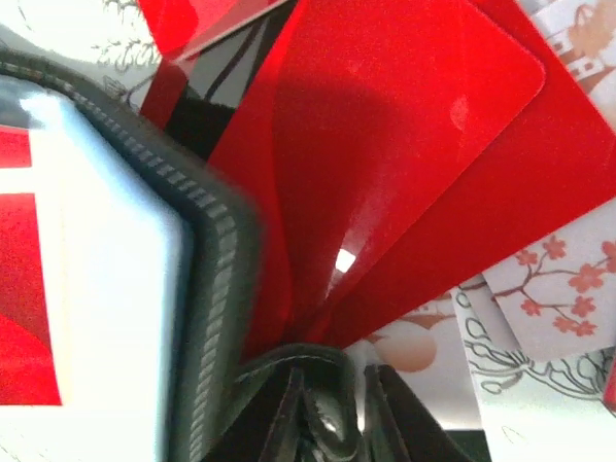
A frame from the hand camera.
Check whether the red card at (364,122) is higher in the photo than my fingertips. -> yes
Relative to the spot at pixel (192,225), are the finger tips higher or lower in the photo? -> lower
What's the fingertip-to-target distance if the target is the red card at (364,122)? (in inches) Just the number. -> 2.2
